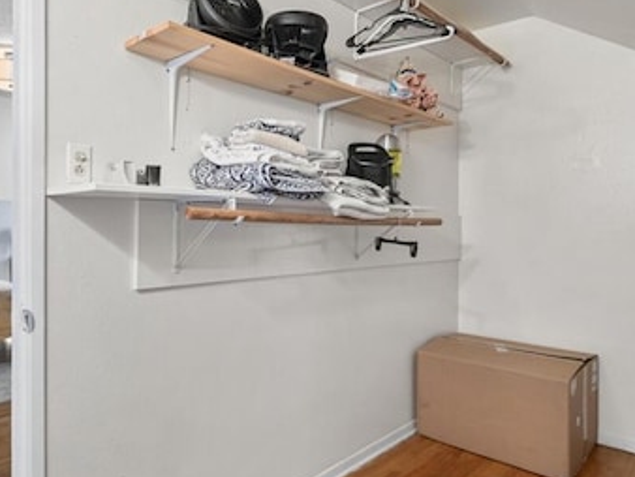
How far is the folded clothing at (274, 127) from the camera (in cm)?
175.7
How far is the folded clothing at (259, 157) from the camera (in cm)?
158.5
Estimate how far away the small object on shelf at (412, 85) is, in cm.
231.5
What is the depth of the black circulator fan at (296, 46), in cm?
179.9
